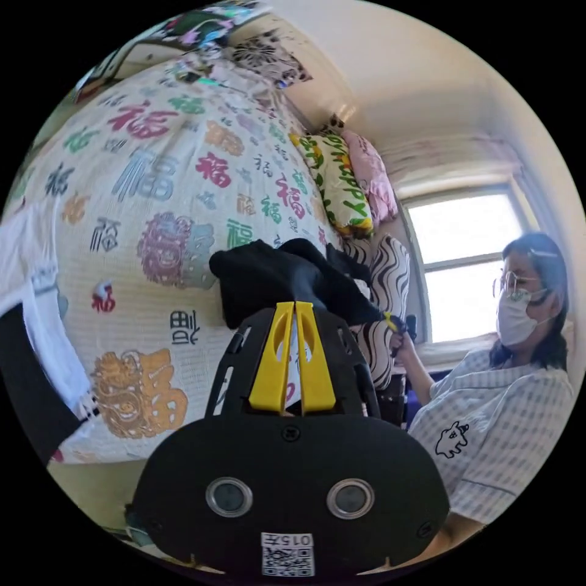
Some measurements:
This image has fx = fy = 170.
**Question:** Which one is deeper in the image, pixel <383, 426> or pixel <176, 271>?
**Answer:** Probably pixel <176, 271>.

**Question:** How far do you reckon pixel <176, 271> is from pixel <383, 426>?
**Answer:** roughly 43.7 cm

**Question:** How far off is pixel <203, 254> from whoever took this picture?
**Answer:** Roughly 39.9 cm.

**Question:** Is the camera closer to pixel <376, 190> than to pixel <278, 164>? (Y/N)
**Answer:** N.

